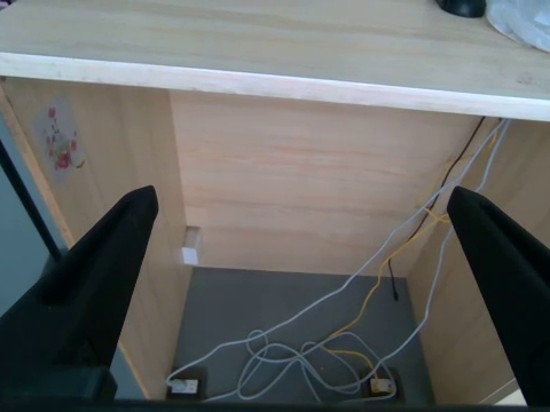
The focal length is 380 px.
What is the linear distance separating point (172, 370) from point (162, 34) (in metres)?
1.01

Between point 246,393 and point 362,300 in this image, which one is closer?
point 246,393

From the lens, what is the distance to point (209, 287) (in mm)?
1256

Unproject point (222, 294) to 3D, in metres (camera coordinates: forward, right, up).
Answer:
(1.245, -0.168, -0.291)

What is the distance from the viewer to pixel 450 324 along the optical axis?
3.367 ft

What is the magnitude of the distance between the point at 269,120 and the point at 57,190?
56.0 cm

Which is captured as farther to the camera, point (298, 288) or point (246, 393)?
point (298, 288)

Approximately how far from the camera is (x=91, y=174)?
50.0 centimetres

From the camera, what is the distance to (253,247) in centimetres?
122.6

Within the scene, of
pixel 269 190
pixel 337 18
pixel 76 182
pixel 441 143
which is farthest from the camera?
pixel 269 190

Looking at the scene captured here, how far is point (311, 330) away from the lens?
3.885ft

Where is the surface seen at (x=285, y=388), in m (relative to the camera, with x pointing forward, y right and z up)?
(1.074, 0.032, -0.518)

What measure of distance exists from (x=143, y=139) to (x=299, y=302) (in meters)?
0.77

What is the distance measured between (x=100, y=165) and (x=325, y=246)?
82.3cm

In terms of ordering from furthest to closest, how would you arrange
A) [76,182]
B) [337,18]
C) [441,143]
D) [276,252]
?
[276,252] → [441,143] → [76,182] → [337,18]

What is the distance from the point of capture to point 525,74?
0.34m

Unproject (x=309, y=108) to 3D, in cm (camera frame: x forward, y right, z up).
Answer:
(87.7, 8.1, 22.1)

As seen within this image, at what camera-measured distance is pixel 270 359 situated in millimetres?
1119

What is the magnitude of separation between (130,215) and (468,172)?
1017mm

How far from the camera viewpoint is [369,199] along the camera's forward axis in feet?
3.51

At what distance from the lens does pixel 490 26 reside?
1.418 feet

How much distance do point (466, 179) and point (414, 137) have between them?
0.19m
